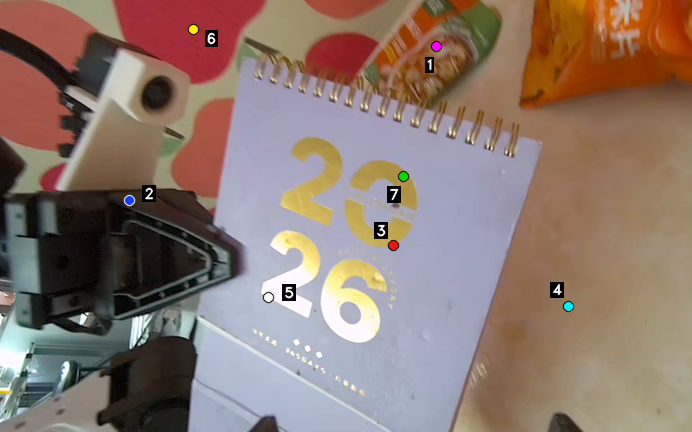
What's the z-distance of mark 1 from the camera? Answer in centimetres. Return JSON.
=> {"estimate_cm": 37.1}
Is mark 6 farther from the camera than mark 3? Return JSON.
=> {"estimate": true}
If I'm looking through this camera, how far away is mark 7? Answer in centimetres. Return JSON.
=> {"estimate_cm": 15.2}
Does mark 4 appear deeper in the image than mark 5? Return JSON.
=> {"estimate": true}
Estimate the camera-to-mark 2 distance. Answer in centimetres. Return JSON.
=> {"estimate_cm": 20.8}
